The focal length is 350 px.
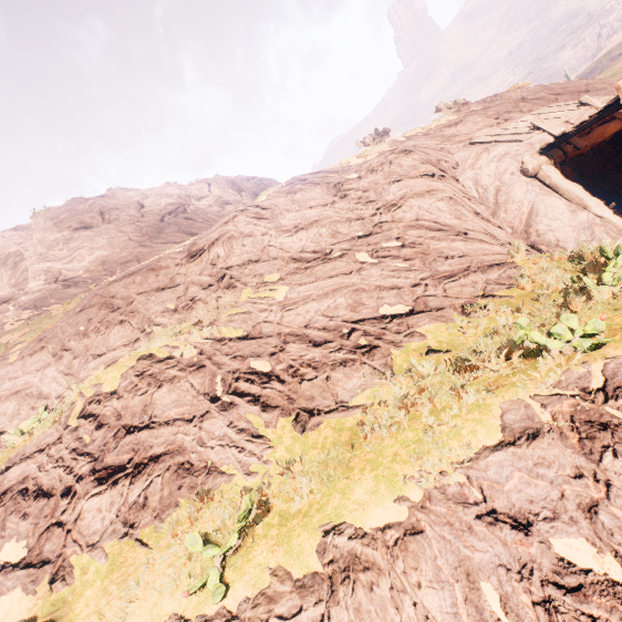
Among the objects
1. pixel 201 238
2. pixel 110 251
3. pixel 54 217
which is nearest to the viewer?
pixel 201 238

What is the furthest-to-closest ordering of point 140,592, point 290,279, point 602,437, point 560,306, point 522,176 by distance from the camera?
1. point 522,176
2. point 290,279
3. point 560,306
4. point 140,592
5. point 602,437

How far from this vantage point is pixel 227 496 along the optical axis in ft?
14.8

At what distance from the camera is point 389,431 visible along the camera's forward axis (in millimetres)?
4174

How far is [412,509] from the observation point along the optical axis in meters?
3.12

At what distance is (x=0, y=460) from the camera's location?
7.23 m

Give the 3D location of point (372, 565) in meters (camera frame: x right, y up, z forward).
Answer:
(0.48, -2.00, 2.91)

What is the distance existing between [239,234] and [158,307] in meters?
3.18

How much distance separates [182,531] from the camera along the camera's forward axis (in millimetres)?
4036

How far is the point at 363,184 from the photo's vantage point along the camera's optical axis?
10661mm

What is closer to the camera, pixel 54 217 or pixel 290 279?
pixel 290 279

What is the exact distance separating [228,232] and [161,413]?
645cm

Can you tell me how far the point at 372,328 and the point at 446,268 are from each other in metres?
2.10

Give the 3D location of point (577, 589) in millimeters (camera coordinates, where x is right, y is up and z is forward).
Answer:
(1841, -1917, 2577)

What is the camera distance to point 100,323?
1042 centimetres

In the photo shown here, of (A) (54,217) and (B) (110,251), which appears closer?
(B) (110,251)

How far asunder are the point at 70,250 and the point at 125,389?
25588 millimetres

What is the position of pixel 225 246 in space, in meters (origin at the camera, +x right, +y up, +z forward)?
(-2.62, 2.00, 10.66)

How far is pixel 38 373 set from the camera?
9944 mm

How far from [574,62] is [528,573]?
10797 centimetres

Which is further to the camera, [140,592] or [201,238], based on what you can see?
[201,238]

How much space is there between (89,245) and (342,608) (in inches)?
1207

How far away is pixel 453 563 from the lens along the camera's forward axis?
2.79 meters
